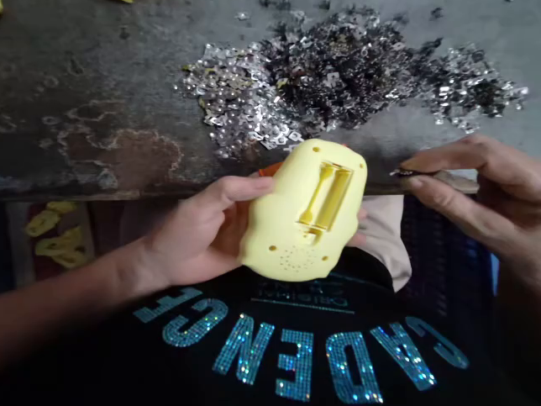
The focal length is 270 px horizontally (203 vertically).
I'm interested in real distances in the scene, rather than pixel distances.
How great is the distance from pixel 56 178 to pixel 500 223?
32.1 cm

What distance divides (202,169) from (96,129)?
0.330ft

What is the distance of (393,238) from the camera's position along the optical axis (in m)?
0.384

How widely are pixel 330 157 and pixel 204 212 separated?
88 mm

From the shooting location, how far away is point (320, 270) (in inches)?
6.99

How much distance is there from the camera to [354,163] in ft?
0.565

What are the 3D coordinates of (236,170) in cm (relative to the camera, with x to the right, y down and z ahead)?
(-2.9, -3.7, 23.2)

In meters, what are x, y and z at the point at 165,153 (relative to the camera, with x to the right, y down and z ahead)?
(-0.089, -0.056, 0.230)

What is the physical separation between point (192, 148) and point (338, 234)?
151 millimetres

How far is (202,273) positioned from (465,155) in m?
0.194

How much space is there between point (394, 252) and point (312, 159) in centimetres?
30.1

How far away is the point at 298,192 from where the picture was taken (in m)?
0.163

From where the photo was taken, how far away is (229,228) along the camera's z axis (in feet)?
0.650

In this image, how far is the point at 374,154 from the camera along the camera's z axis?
0.234 m

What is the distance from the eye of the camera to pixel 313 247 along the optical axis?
6.64 inches

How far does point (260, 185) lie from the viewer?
0.156 m

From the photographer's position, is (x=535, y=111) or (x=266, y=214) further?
(x=535, y=111)

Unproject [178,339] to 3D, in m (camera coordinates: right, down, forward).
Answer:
(-0.046, 0.090, 0.155)

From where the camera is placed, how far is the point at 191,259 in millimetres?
193
